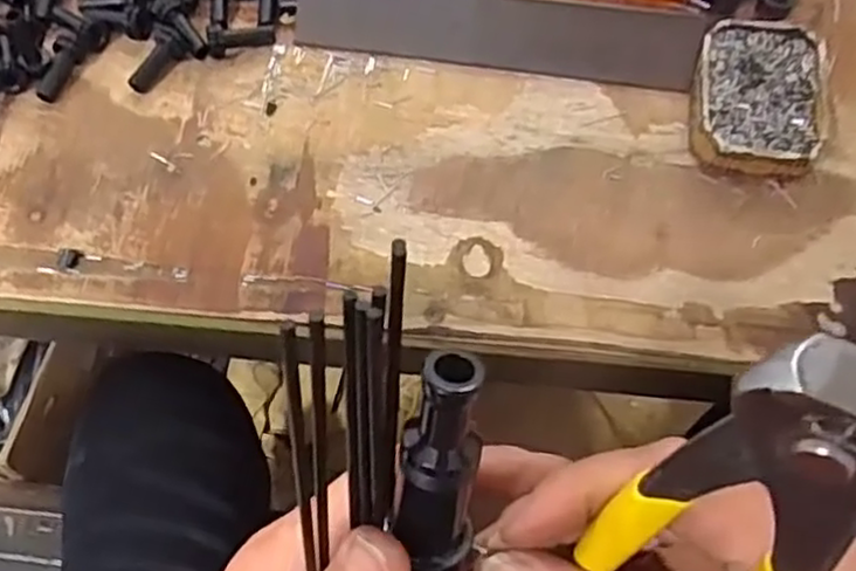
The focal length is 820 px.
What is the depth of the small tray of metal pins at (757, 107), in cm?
42.1
